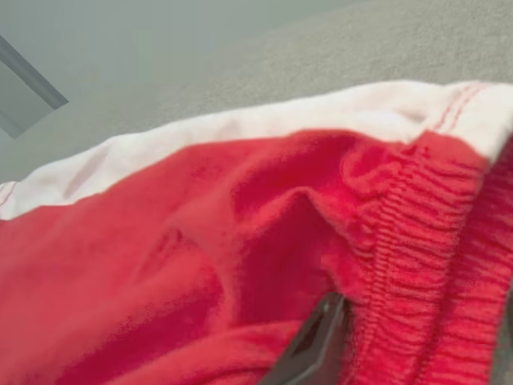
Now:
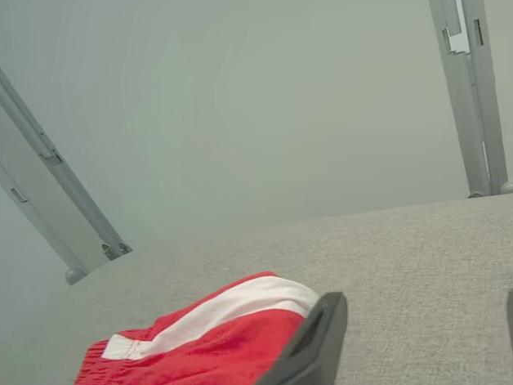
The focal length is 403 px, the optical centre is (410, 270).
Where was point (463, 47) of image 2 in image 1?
out of view
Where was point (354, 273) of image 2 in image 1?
[311, 82]
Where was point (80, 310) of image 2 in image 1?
out of view
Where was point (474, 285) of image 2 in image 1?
[510, 72]
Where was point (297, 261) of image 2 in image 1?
[231, 80]
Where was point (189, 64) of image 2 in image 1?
out of view
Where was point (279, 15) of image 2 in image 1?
out of view
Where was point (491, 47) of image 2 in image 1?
out of view
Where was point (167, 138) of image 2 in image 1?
out of view
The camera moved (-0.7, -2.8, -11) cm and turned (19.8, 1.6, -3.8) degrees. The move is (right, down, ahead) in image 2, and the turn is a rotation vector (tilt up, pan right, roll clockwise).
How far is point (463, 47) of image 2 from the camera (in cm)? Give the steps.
Match in image 1: out of view, so can't triangulate
Depth ~ 57.8 cm
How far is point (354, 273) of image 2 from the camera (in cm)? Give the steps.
Match in image 1: (311, 82)
Lens distortion: small
Corrected for the turn = (311, 82) rotated by (-19.8, -1.6, 3.8) degrees = (316, 227)
Disparity in y = 227 - 273 = -46 px
Pixels from centre = 227 - 270 = -43 px
Depth = (focal length * move down - pixels from centre * move ahead) / disparity = (403 * (-2.8) - (-43) * (-11)) / (-46) = (-1128.4 - 473) / (-46) = -1601.4 / (-46) = 34.8 cm
